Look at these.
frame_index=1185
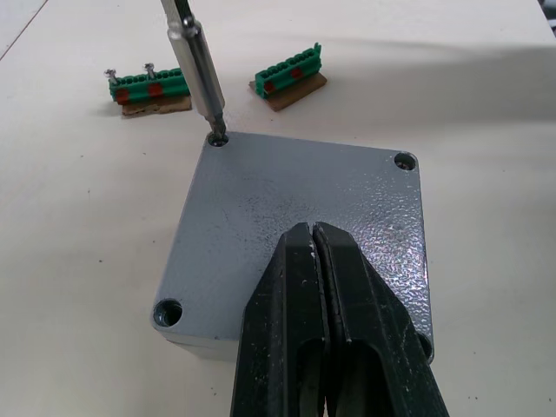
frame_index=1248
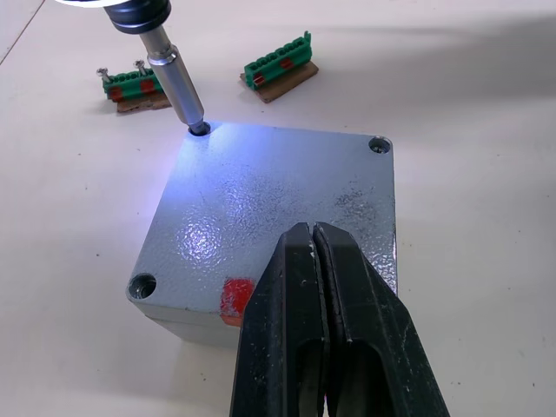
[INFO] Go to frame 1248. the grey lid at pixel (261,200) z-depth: 4.4 in
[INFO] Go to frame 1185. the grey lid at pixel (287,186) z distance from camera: 4.4 in
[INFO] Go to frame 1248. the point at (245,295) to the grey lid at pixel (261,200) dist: 1.3 in
